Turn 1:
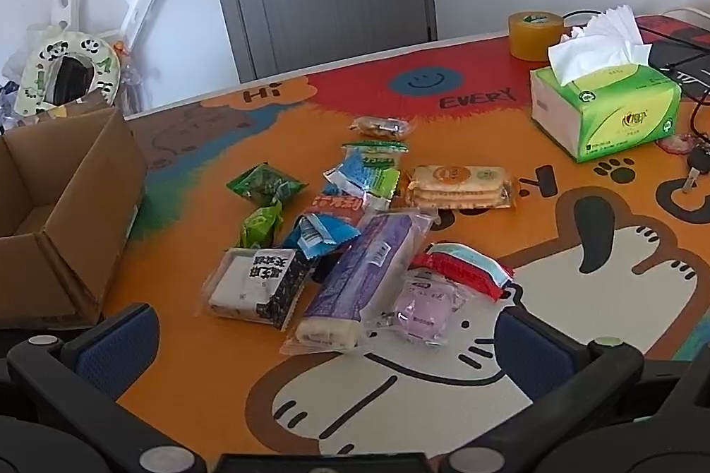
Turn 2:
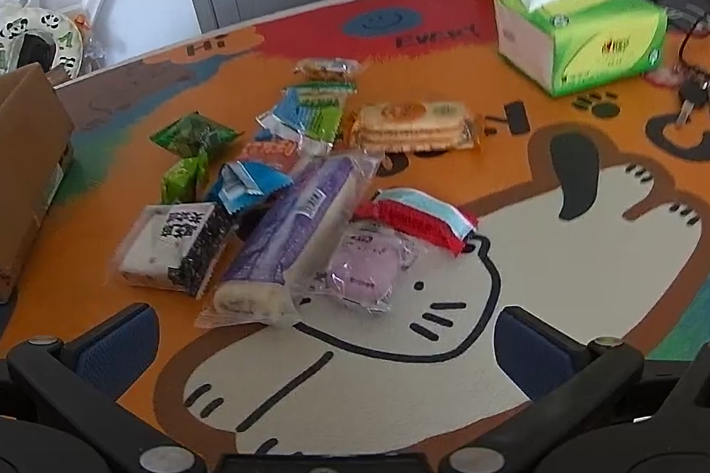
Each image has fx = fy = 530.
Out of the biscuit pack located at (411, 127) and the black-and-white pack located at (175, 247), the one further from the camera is the biscuit pack.
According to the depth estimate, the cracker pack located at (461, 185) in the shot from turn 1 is 412 mm from the camera.
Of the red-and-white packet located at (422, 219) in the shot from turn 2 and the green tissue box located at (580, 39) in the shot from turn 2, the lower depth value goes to the red-and-white packet.
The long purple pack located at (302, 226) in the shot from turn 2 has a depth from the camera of 279 mm.
